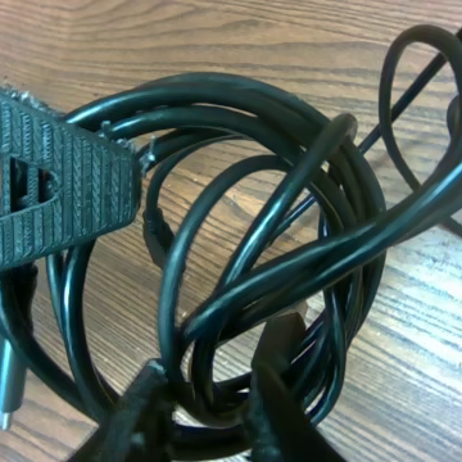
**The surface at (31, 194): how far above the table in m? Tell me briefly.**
It's 0.183 metres up.

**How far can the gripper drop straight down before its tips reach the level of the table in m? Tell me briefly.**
I'd estimate 0.146 metres.

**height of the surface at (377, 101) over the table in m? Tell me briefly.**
It's 0.000 metres up.

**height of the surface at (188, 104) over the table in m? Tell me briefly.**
Its height is 0.168 metres.

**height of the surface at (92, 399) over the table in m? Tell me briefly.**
It's 0.154 metres up.

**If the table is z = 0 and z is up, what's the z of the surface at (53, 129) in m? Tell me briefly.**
It's 0.186 metres up.

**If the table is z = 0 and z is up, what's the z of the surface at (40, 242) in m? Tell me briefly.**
Its height is 0.180 metres.

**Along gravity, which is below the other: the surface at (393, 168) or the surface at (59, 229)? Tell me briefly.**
It's the surface at (393, 168).

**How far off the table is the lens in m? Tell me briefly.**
The camera is at 0.241 metres.

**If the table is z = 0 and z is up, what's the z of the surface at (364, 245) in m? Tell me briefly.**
It's 0.150 metres up.

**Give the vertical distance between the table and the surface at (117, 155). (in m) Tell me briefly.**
Its height is 0.177 metres.

